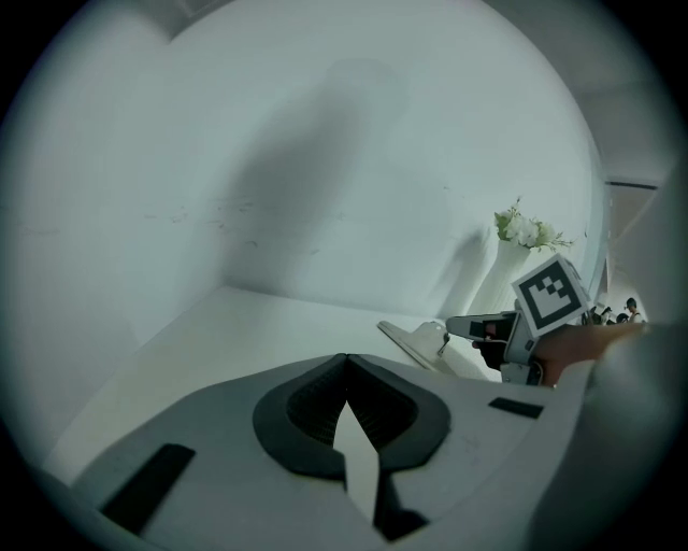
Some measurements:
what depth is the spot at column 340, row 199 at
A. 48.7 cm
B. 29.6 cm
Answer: B. 29.6 cm
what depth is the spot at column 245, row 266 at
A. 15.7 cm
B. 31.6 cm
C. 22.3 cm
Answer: B. 31.6 cm
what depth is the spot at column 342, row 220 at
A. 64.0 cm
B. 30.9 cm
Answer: B. 30.9 cm
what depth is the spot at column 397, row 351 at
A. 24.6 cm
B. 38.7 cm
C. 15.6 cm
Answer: A. 24.6 cm
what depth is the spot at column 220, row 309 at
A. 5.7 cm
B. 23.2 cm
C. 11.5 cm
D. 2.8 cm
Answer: B. 23.2 cm
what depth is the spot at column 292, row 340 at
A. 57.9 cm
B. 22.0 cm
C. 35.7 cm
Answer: B. 22.0 cm
